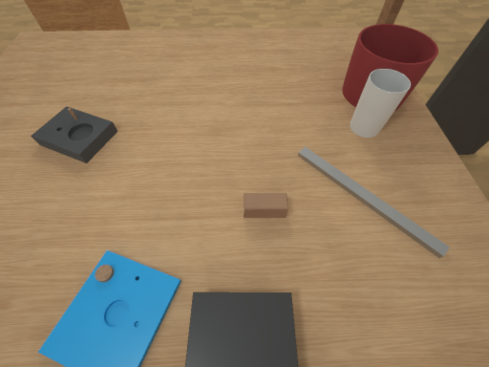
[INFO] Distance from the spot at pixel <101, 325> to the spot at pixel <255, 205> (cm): 22
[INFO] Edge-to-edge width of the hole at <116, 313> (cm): 3
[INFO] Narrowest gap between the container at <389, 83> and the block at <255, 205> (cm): 19
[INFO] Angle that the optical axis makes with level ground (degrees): 57
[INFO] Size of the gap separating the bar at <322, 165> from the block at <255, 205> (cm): 8
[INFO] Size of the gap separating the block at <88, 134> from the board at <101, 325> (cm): 16
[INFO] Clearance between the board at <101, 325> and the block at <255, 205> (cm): 11
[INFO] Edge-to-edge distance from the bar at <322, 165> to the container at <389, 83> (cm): 9
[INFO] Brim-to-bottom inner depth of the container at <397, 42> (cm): 10
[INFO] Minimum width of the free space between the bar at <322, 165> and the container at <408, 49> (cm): 15
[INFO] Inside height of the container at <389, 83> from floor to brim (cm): 9
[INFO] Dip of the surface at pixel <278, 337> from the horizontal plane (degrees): 0
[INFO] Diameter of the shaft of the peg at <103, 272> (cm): 2
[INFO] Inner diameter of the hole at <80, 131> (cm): 4
